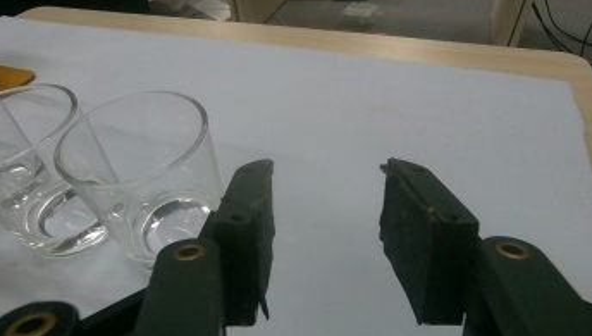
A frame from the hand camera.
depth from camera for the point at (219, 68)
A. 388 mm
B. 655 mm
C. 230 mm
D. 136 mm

A

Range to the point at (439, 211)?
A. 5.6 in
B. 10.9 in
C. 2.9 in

C

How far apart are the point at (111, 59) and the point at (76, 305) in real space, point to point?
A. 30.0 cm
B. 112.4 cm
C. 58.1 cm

A

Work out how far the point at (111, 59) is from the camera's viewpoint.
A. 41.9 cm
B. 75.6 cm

A

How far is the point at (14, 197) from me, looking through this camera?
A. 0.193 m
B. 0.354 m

A

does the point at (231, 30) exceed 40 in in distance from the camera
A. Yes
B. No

B

